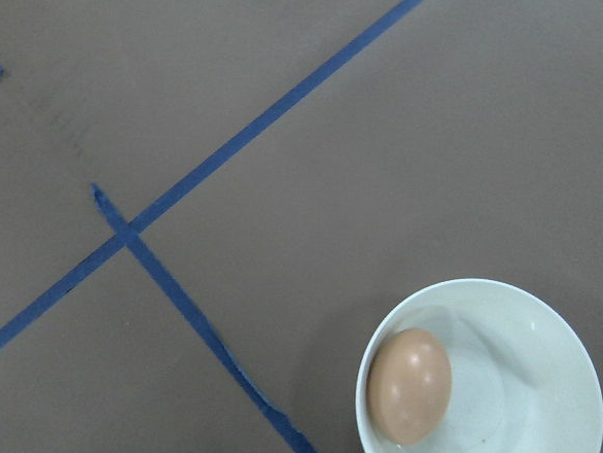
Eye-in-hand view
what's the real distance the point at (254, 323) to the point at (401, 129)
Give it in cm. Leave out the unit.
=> 15.9
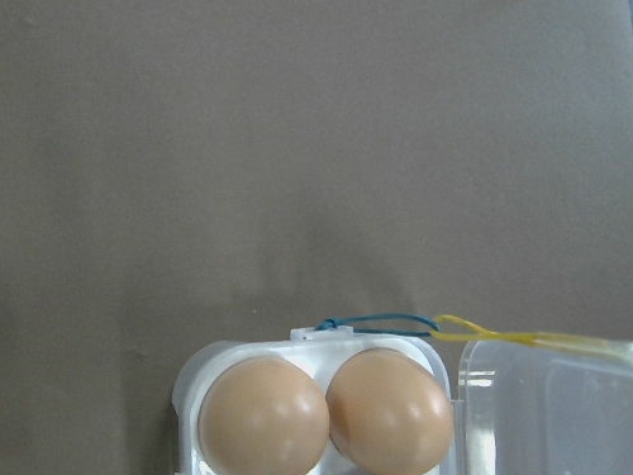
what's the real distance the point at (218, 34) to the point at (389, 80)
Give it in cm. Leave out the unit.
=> 8.1
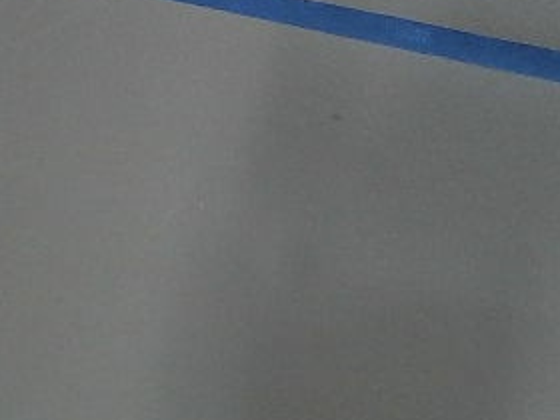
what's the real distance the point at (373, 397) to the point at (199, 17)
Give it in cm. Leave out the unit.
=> 14.4
